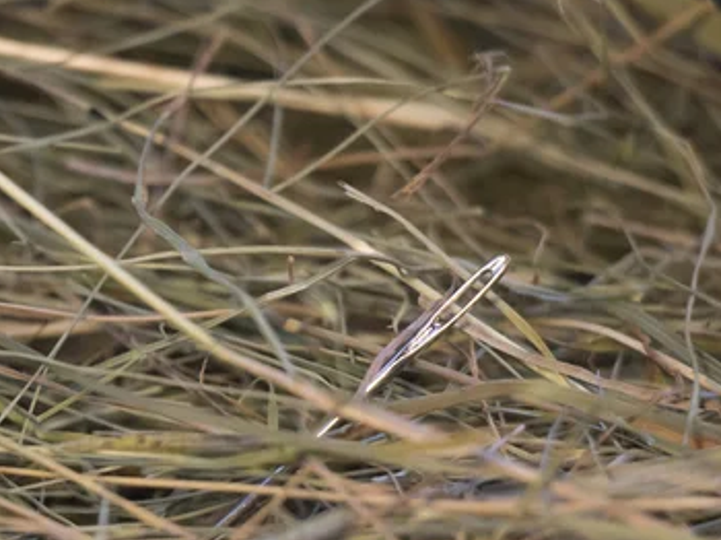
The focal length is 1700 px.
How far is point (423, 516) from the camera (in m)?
0.187
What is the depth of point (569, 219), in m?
0.267
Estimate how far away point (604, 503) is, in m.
0.181
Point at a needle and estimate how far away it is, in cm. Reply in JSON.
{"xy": [404, 353], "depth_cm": 20.9}
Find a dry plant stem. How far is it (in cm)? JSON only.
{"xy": [110, 264], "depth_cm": 20.8}
